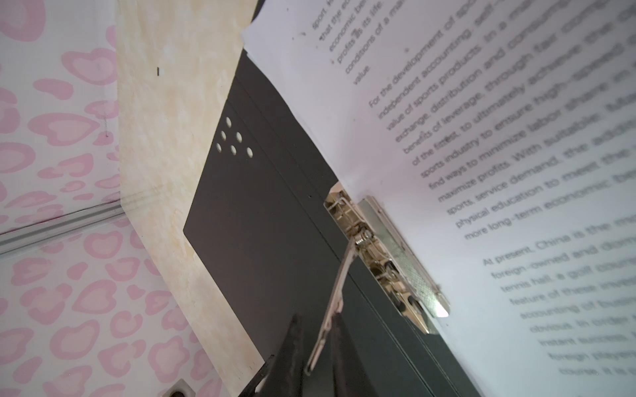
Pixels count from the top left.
The direct distance between the surface at (430, 71) and the surface at (309, 135) works out to 7.0 centimetres.
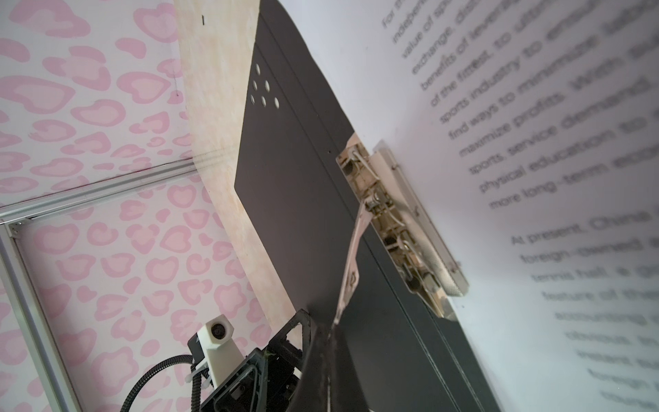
The direct distance between the surface at (132, 338) and the surface at (433, 64) works out to 76.3 centimetres.
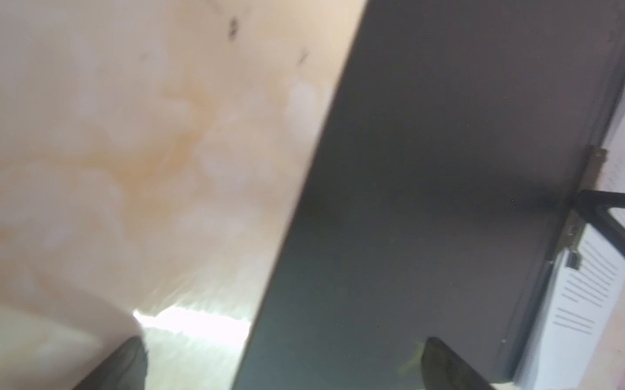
The direct distance between the surface at (222, 247) and the surface at (302, 228) works out to 3.3 centimetres.
